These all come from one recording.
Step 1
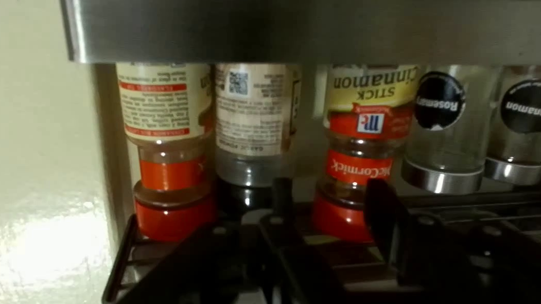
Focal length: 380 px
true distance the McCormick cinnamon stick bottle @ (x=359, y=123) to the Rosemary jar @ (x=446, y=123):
0.055 m
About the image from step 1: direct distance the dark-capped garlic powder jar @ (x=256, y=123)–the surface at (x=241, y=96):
0.014 m
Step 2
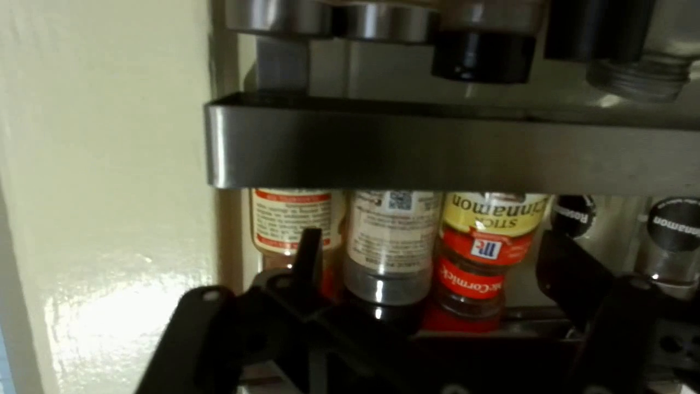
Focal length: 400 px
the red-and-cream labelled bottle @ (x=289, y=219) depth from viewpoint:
0.166 m
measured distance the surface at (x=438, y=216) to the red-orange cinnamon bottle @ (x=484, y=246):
0.024 m
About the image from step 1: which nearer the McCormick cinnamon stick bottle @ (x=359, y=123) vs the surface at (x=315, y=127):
The McCormick cinnamon stick bottle @ (x=359, y=123)
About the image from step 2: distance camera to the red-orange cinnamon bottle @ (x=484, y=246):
0.175 m
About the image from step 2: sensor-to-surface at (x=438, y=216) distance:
0.183 m
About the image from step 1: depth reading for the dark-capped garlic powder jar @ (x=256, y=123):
0.180 m
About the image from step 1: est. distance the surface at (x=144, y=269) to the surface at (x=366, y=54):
0.152 m
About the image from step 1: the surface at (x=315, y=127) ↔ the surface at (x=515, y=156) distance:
0.118 m
